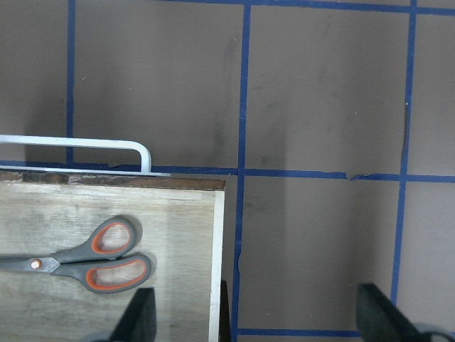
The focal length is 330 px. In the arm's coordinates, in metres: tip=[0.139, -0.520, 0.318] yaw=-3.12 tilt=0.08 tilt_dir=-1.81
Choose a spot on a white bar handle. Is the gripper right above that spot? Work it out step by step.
White bar handle: at (135, 147)
Going straight down, the gripper lands at: (233, 207)
Error right in the picture: about -0.101 m
Error up in the picture: about 0.080 m
Picture right, in the arm's axes = (cos(yaw), sin(yaw)) = (cos(-3.12), sin(-3.12)) = (-1.000, -0.022)
Picture up, in the arm's axes = (-sin(yaw), cos(yaw)) = (0.022, -1.000)
Move = error right * picture right + error up * picture up = -0.101 * (-1.000, -0.022) + 0.080 * (0.022, -1.000) = (0.103, -0.078) m
New position = tip + move = (0.139, -0.520) + (0.103, -0.078) = (0.242, -0.598) m
Distance to move = sqrt(0.103^2 + (-0.078)^2) = 0.129 m
Lined up (within 0.02 m)? 0.129 >= 0.02, so no
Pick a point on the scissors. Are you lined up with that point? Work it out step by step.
Scissors: at (114, 238)
Going straight down, the gripper lands at: (233, 207)
Error right in the picture: about -0.133 m
Error up in the picture: about -0.016 m
Picture right, in the arm's axes = (cos(yaw), sin(yaw)) = (cos(-3.12), sin(-3.12)) = (-1.000, -0.022)
Picture up, in the arm's axes = (-sin(yaw), cos(yaw)) = (0.022, -1.000)
Move = error right * picture right + error up * picture up = -0.133 * (-1.000, -0.022) + (-0.016) * (0.022, -1.000) = (0.133, 0.019) m
New position = tip + move = (0.139, -0.520) + (0.133, 0.019) = (0.272, -0.501) m
Distance to move = sqrt(0.133^2 + 0.019^2) = 0.134 m
Lined up (within 0.02 m)? 0.134 >= 0.02, so no
